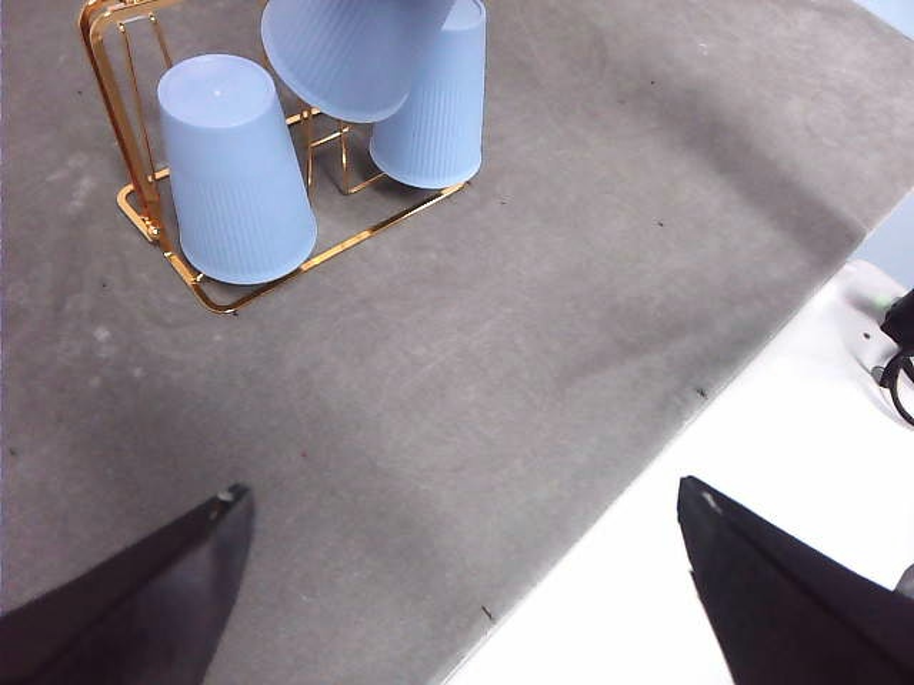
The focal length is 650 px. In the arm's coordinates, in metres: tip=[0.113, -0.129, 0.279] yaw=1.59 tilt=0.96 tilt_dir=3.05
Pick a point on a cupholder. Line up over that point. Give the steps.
Cupholder: pixel (216, 293)
Going straight down, the gripper lands at: (395, 680)
Gap right in the picture ≈ -0.135 m
Gap up in the picture ≈ 0.229 m
Picture right, in the arm's axes = (cos(yaw), sin(yaw)) = (cos(1.59), sin(1.59)) = (-0.019, 1.000)
Picture up, in the arm's axes = (-sin(yaw), cos(yaw)) = (-1.000, -0.019)
Move = gap right × picture right + gap up × picture up = -0.135 × (-0.019, 1.000) + 0.229 × (-1.000, -0.019) = (-0.226, -0.139) m
Target = tip + move = (0.113, -0.129) + (-0.226, -0.139) = (-0.113, -0.268) m
Distance to move = √((-0.226)² + (-0.139)²) = 0.265 m
Already lined up (within 0.02 m)? 0.265 ≥ 0.02, so no
